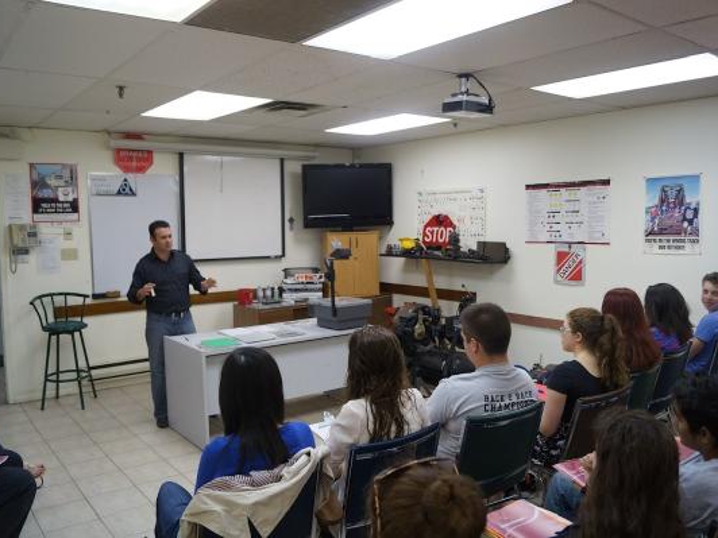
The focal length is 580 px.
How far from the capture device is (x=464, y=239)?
6.17 metres

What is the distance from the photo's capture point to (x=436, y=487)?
1076 millimetres

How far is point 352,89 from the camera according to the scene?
13.0 feet

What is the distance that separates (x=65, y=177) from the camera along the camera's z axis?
5377mm

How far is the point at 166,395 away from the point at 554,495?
3.23m

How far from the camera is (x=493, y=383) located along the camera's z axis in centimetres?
236

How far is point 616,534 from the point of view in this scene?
1437mm

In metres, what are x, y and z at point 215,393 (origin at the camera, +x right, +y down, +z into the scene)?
(-1.03, 0.89, 4.16)

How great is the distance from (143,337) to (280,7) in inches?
174

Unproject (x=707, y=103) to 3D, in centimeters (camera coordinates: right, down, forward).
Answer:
(256, -122, 433)

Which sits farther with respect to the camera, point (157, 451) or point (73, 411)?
point (73, 411)

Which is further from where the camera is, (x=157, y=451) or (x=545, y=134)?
(x=545, y=134)

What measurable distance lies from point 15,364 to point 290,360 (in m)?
2.69

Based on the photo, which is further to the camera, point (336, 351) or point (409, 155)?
point (409, 155)

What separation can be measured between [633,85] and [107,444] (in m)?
4.55

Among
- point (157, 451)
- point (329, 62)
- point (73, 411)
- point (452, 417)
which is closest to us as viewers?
point (452, 417)

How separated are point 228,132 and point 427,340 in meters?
2.81

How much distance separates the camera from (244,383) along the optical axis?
1909 mm

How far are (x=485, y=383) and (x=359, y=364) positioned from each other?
529 mm

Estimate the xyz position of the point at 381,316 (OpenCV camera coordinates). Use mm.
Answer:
(263, 562, 6937)

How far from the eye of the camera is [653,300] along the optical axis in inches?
149

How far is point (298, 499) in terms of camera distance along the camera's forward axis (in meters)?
1.81

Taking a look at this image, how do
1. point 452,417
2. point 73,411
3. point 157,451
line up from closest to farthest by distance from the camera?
point 452,417, point 157,451, point 73,411
